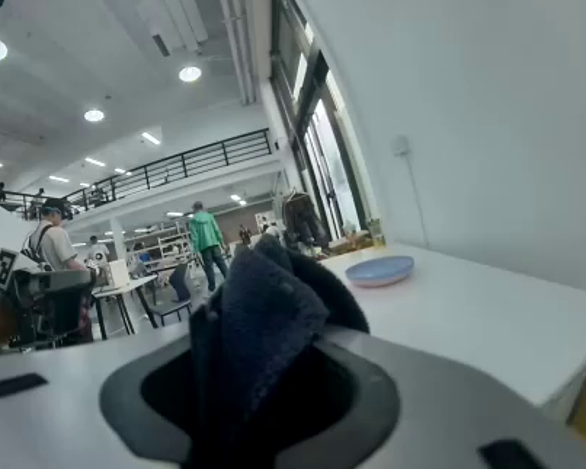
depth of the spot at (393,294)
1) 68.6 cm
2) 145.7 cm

1

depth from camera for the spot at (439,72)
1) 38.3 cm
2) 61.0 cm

2

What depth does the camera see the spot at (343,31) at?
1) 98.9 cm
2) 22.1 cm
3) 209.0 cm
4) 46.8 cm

1

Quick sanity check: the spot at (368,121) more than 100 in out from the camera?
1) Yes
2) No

2

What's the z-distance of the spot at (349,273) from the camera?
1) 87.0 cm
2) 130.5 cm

1

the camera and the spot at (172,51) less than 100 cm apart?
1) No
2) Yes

1

